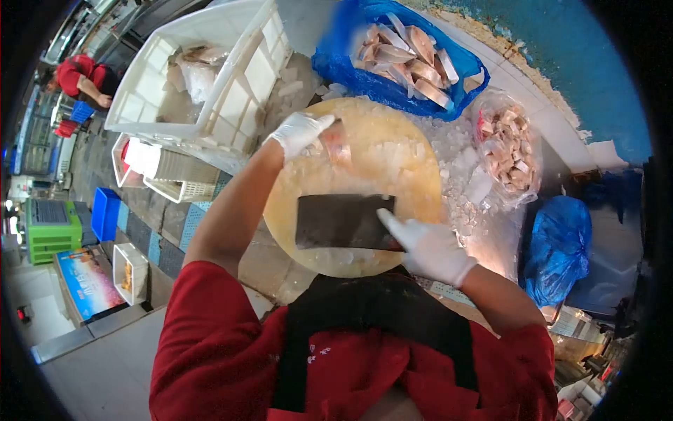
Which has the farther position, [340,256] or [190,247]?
[340,256]

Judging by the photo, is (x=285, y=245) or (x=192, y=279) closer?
(x=192, y=279)

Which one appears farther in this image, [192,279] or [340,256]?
[340,256]

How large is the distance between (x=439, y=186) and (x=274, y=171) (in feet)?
1.163

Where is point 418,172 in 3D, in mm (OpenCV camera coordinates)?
(193, -85, 430)

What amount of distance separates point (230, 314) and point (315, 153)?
12.47 inches

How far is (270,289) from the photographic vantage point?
4.260ft

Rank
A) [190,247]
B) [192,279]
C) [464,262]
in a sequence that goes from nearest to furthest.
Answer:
[192,279] < [190,247] < [464,262]

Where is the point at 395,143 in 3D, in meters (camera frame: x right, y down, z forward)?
(0.142, -0.147, 0.431)

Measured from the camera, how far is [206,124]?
0.304 meters

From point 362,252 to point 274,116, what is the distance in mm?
397

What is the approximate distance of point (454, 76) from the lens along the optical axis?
0.367 meters

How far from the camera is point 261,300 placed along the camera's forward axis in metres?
1.264

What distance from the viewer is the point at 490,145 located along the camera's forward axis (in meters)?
0.420

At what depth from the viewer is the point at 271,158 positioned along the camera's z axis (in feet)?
1.004

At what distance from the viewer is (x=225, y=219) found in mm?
256

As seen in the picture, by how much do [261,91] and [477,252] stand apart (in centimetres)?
67.6

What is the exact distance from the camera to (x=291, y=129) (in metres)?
0.315

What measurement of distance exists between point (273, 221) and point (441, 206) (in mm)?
385

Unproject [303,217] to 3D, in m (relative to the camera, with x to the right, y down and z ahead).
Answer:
(-0.053, 0.012, 0.443)

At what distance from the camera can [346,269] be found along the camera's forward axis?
1.468 ft

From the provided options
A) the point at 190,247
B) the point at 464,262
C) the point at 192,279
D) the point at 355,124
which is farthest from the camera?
the point at 355,124

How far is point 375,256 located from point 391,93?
36.7 centimetres
